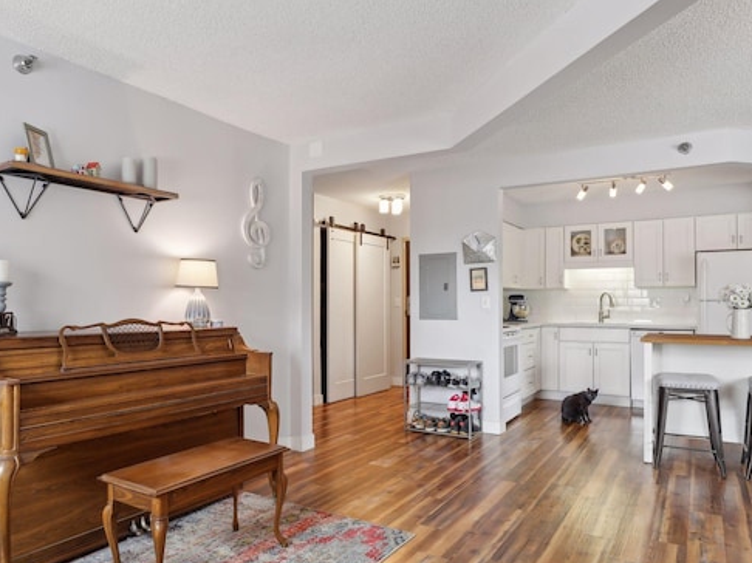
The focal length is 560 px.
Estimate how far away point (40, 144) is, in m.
2.811
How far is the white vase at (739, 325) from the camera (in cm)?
397.1
